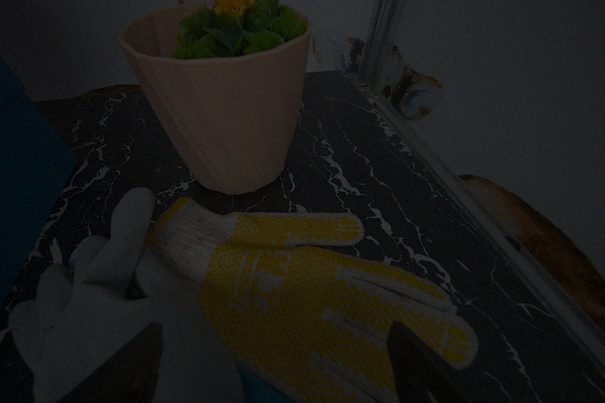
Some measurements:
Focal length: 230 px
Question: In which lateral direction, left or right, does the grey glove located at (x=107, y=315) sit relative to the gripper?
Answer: Left

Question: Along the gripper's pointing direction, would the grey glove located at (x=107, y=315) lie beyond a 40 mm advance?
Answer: No

